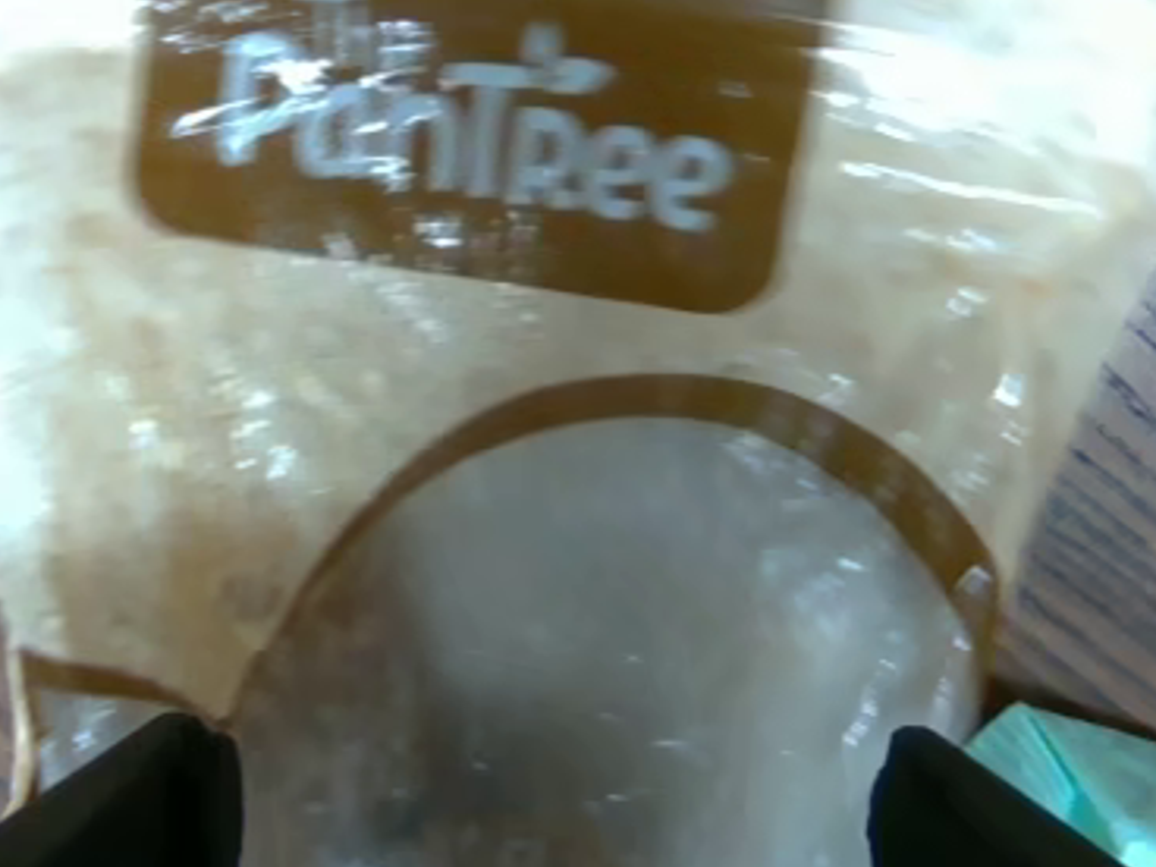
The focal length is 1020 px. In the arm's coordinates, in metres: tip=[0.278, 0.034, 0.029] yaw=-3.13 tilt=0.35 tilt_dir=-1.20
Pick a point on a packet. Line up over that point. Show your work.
Packet: pixel (548, 212)
Going straight down, the gripper lands at: (575, 640)
Error right in the image ≈ -0.003 m
Error up in the image ≈ 0.054 m
Image right, in the arm's axes = (cos(yaw), sin(yaw)) = (cos(-3.13), sin(-3.13)) = (-1.000, -0.012)
Image up, in the arm's axes = (-sin(yaw), cos(yaw)) = (0.012, -1.000)
Move = error right * image right + error up * image up = -0.003 * (-1.000, -0.012) + 0.054 * (0.012, -1.000) = (0.004, -0.054) m
Target = tip + move = (0.278, 0.034) + (0.004, -0.054) = (0.282, -0.020) m
Distance to move = sqrt(0.004^2 + (-0.054)^2) = 0.054 m
Lined up to begin with (within 0.02 m)? 0.054 >= 0.02, so no
